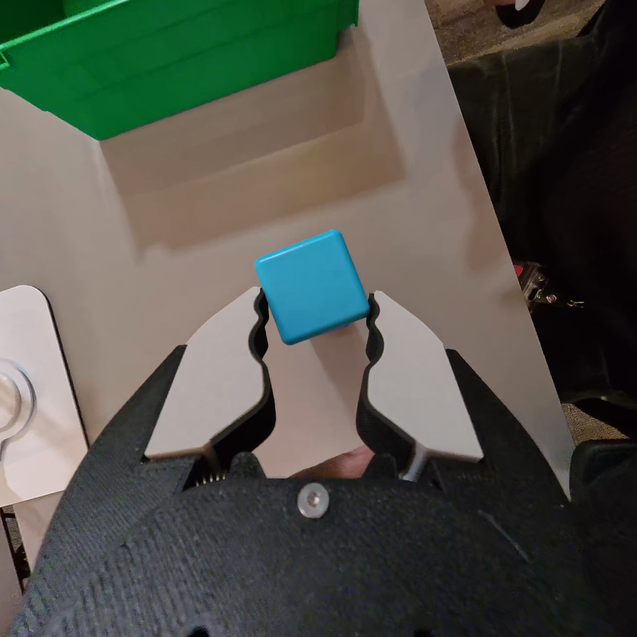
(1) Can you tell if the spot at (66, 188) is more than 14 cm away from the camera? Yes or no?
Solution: yes
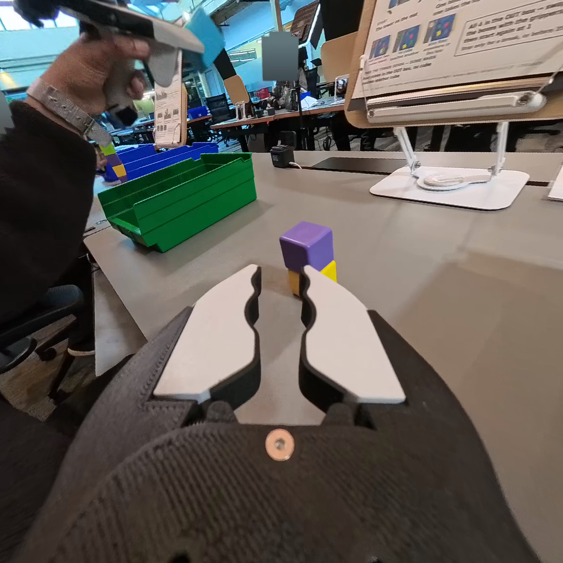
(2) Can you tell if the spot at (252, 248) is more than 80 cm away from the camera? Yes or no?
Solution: no
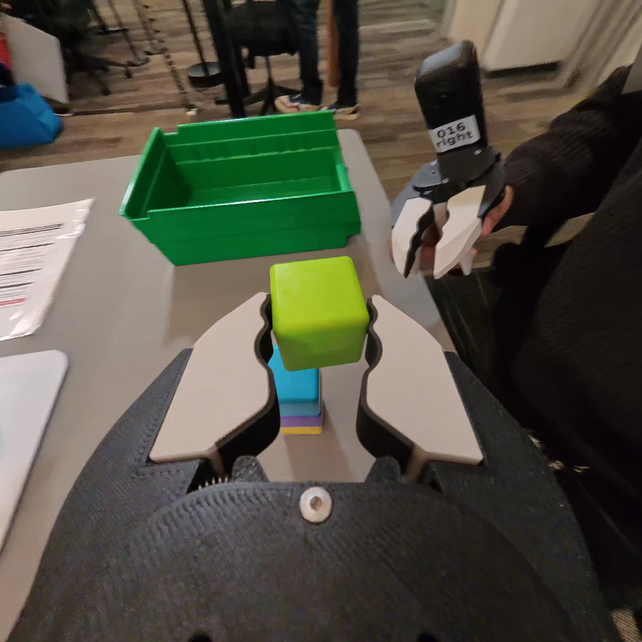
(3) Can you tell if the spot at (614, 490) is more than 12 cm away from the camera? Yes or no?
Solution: yes
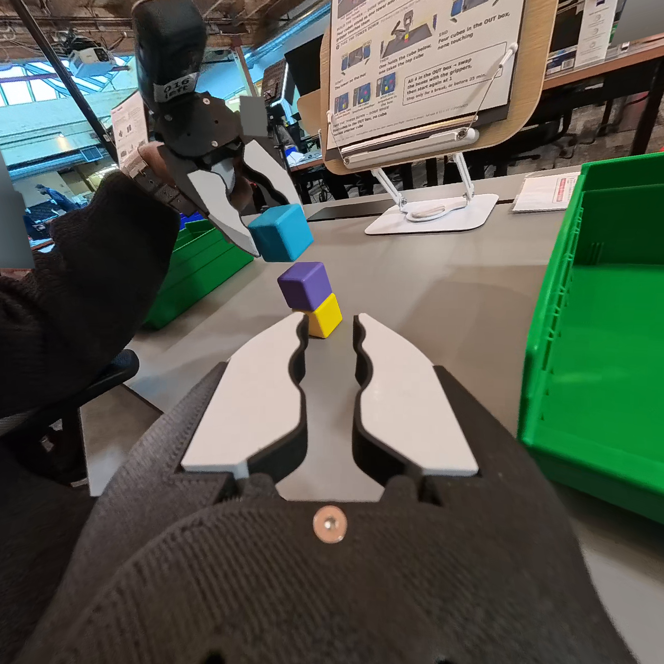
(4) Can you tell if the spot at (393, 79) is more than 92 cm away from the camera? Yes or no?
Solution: no
